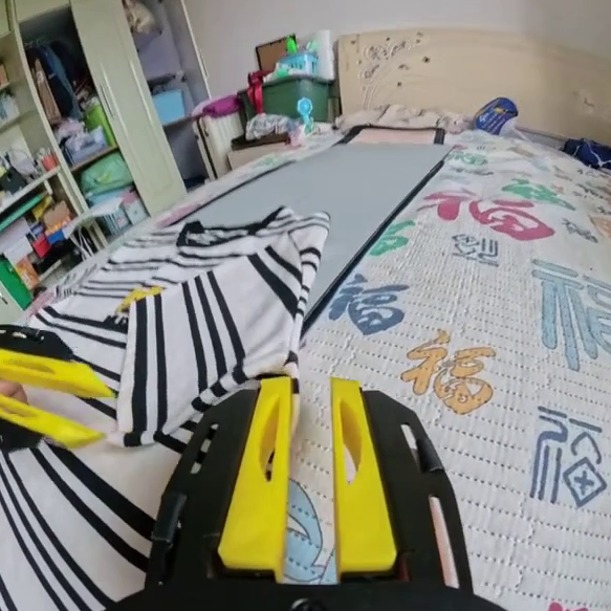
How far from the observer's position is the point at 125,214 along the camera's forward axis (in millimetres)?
3052

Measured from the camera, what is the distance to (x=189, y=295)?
0.462 meters

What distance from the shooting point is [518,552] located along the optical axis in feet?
0.416

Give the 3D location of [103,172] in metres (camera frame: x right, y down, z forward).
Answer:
(-2.120, -1.577, 2.723)

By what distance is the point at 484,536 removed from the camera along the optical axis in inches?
5.71

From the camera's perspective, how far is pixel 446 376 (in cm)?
26.4

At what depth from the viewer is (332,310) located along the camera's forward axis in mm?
376

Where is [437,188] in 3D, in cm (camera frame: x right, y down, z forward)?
(33.3, -32.2, 72.4)

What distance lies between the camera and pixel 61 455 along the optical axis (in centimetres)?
26.5

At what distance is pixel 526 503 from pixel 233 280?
45.8 centimetres

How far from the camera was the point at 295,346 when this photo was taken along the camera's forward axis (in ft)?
1.002

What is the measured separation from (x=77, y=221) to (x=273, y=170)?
2.055 meters

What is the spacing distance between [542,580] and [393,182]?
0.870 meters

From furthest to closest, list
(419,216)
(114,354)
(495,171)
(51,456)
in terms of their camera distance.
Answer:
(495,171)
(419,216)
(114,354)
(51,456)

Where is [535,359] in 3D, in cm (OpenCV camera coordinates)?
(24.6, 4.2, 25.9)

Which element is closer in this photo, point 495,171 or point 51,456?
point 51,456

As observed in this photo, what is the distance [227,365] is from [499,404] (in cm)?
27.8

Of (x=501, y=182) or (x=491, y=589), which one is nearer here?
(x=491, y=589)

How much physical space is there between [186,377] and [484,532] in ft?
1.075

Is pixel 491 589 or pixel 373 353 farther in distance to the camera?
pixel 373 353

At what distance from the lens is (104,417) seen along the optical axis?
11.71 inches

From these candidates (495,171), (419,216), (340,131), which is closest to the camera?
(419,216)

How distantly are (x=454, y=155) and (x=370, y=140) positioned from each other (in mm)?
625
